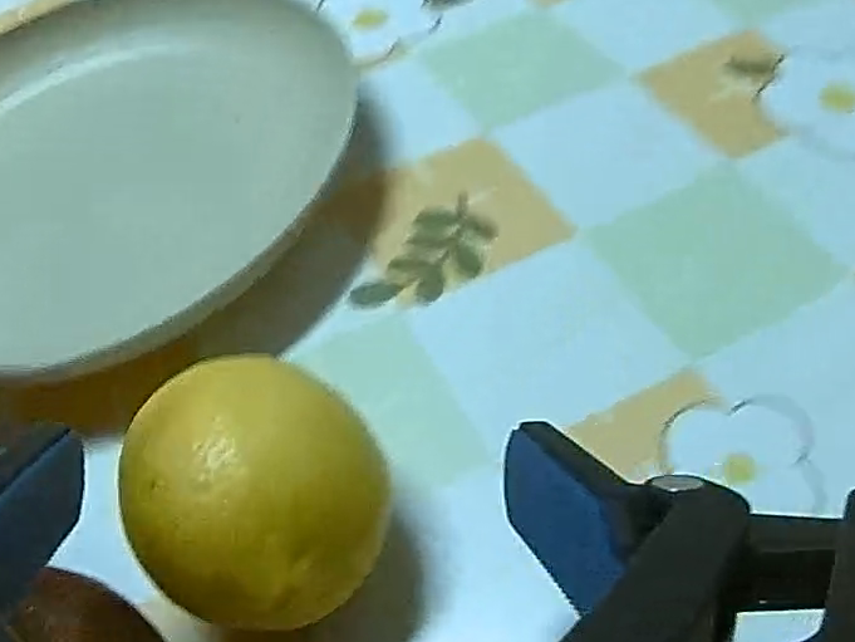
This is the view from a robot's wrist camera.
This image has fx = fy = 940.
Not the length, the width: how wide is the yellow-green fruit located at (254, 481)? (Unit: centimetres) About 5.4 cm.
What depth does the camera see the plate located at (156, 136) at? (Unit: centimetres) About 32.7 cm.
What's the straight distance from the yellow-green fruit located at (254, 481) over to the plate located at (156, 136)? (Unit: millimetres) About 179 mm.
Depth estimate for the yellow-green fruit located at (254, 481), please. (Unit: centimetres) About 17.0 cm.
